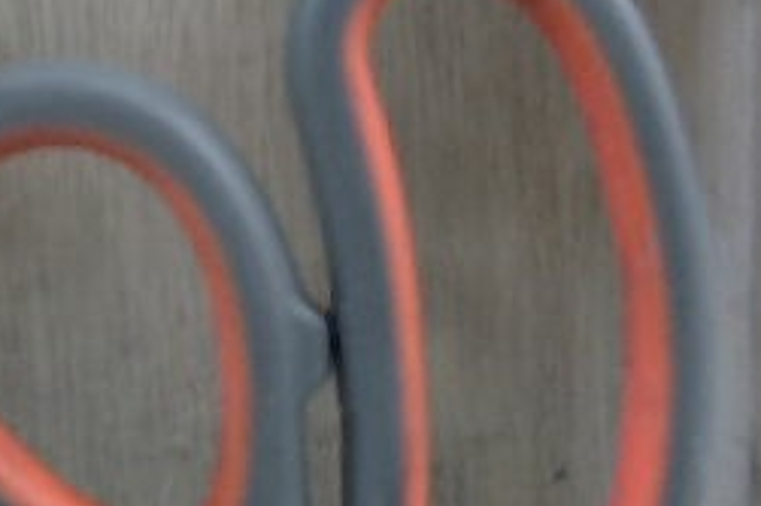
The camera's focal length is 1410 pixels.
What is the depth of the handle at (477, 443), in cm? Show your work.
Actual size ≈ 3.4 cm
Edge pixels: (347, 453), (704, 427)
Apparent size = √((704 - 347)² + (453 - 427)²) = 358 px
Distance = focal length · actual size / apparent size = 1410 · 3.4 / 358 = 13.4 cm
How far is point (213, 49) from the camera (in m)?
0.189
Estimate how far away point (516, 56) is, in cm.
19.2
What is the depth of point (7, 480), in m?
0.129
